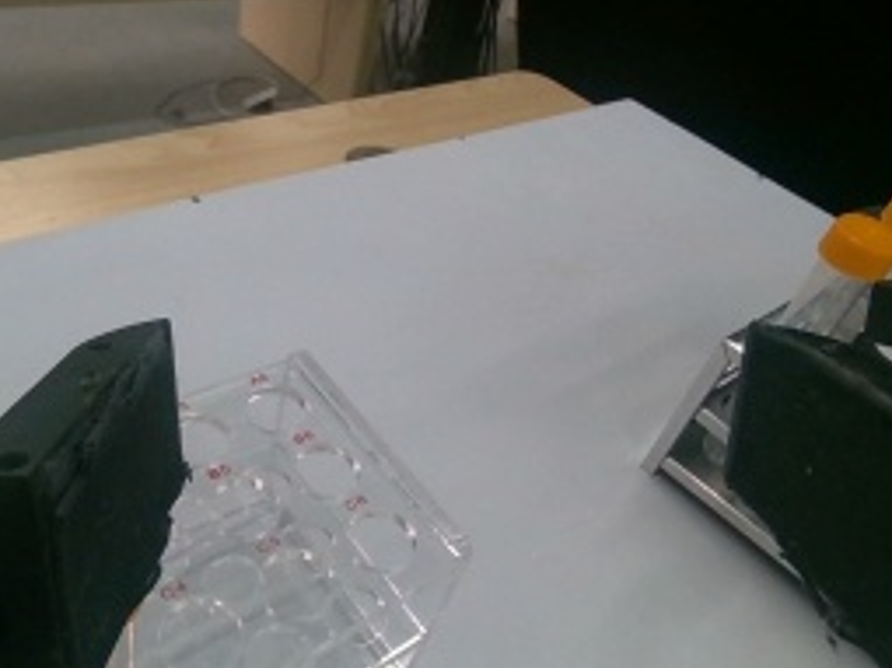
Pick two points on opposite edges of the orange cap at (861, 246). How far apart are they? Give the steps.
Physical size ≈ 1.8 cm
Edges: (847, 275), (874, 222)
Apparent size = sqrt((874 - 847)^2 + (275 - 222)^2) = 59 px
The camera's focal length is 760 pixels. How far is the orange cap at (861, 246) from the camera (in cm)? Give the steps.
Distance = focal length * physical size / apparent size = 760 * 1.8 / 59 = 23.2 cm
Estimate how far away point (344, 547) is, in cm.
18.3
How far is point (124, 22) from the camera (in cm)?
222.6
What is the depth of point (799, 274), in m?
0.462
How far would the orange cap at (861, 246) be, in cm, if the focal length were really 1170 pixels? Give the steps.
Distance = focal length * physical size / apparent size = 1170 * 1.8 / 59 = 35.7 cm
